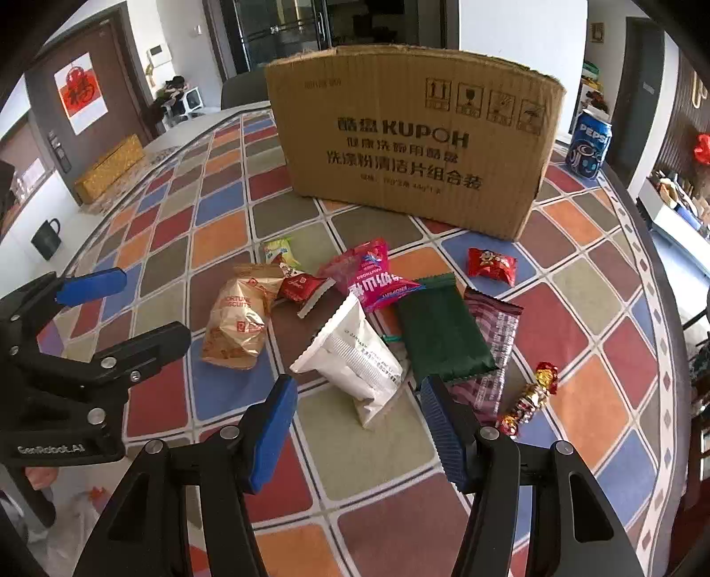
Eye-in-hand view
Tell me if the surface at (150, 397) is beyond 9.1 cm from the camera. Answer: yes
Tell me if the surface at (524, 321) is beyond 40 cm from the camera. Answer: no
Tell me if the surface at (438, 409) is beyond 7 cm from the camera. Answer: yes
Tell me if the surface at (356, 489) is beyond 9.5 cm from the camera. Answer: yes
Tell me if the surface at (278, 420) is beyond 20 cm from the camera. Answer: no
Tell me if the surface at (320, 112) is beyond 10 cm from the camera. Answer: yes
